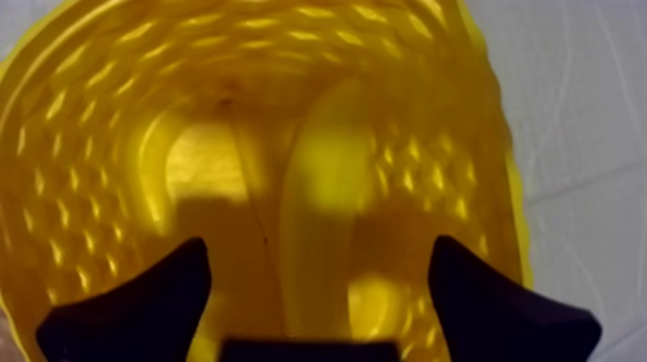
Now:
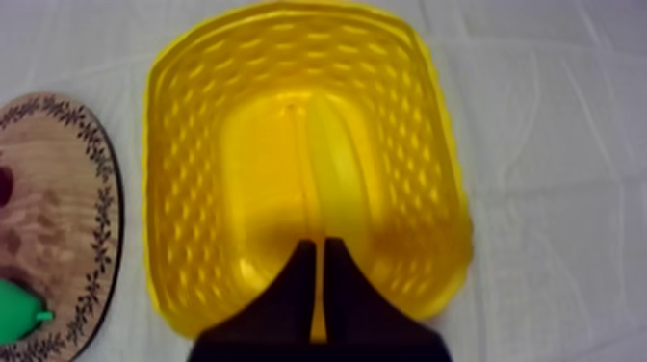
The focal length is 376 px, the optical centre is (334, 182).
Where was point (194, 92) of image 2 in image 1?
[65, 135]
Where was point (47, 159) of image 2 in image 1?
out of view
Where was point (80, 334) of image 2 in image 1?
out of view
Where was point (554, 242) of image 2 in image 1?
[582, 244]
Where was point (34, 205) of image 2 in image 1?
out of view
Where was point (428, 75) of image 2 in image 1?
[485, 93]
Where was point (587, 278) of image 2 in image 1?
[610, 278]
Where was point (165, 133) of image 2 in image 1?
[34, 240]
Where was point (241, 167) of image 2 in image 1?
[168, 207]
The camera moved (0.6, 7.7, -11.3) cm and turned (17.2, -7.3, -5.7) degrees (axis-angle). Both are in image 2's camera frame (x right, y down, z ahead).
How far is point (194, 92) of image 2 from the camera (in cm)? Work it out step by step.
Match in image 1: (65, 135)
Lens distortion: too large to triangulate
Depth by eye ≈ 25.8 cm
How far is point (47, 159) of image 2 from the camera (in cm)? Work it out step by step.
Match in image 1: out of view, so can't triangulate
Depth by eye ≈ 30.2 cm
